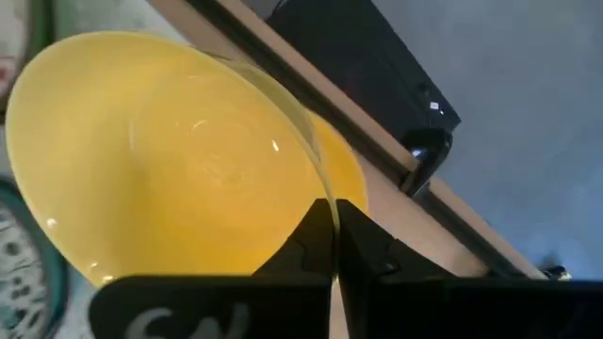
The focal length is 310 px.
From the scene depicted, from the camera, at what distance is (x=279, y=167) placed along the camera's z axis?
14.5cm

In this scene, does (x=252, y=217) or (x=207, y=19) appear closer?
(x=252, y=217)

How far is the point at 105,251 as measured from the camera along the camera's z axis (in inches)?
5.81

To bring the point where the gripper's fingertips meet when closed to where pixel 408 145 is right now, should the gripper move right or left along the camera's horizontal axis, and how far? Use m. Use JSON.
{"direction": "right", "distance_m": 0.112}

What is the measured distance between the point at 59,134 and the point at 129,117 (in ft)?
0.095

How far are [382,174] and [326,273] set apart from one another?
29.1 centimetres

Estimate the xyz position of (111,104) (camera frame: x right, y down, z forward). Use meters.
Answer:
(-0.087, -0.029, 0.139)

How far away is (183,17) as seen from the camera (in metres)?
0.311

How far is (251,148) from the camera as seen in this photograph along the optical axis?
144mm

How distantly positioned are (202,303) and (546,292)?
0.040 m

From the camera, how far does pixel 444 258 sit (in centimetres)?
35.4

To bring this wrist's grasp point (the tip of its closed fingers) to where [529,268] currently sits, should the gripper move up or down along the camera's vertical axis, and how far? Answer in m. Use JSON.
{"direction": "down", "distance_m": 0.104}

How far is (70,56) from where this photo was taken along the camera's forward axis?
0.373 feet

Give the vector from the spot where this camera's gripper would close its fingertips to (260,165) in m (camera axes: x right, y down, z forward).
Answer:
(-0.030, -0.020, 0.038)

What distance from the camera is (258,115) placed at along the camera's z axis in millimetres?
134

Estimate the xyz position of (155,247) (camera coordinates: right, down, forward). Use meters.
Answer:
(-0.075, 0.040, 0.157)

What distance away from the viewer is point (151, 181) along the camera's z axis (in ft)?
0.527

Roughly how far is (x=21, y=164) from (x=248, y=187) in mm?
97

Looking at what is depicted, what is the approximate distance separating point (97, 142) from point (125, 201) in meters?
0.032

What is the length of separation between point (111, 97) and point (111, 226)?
0.063 meters

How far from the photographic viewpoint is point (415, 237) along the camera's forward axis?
1.144 ft

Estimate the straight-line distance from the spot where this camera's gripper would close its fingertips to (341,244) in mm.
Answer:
25

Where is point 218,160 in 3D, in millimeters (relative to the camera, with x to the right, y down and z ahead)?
(-41, -4, 151)

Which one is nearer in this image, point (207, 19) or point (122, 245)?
point (122, 245)

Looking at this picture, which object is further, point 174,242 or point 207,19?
point 207,19
